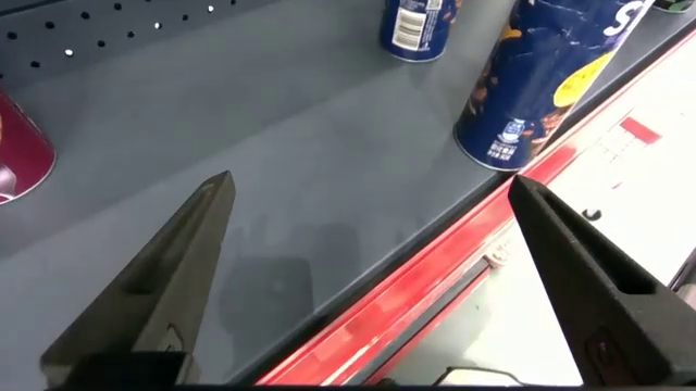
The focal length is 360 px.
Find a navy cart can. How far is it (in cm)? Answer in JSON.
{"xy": [563, 36], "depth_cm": 18.9}
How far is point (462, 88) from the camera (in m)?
0.326
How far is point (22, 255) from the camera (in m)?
0.213
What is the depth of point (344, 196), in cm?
25.1
